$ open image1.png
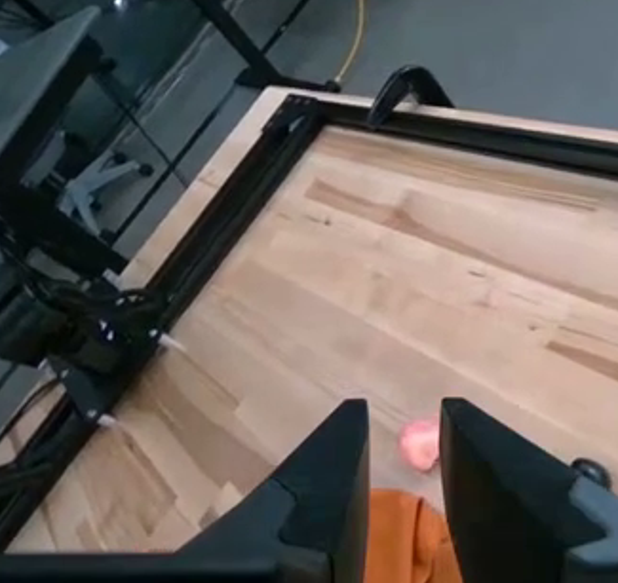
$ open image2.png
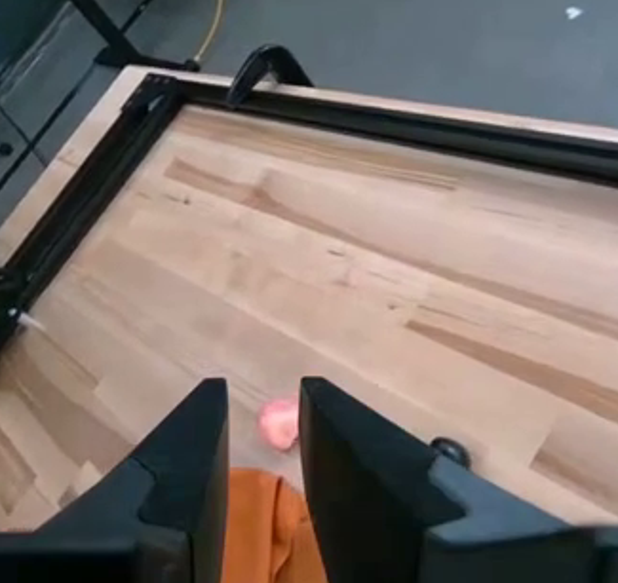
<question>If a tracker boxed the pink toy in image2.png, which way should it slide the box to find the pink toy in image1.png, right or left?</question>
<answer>Right.</answer>
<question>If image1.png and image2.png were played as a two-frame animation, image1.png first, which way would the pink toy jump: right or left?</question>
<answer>Left.</answer>
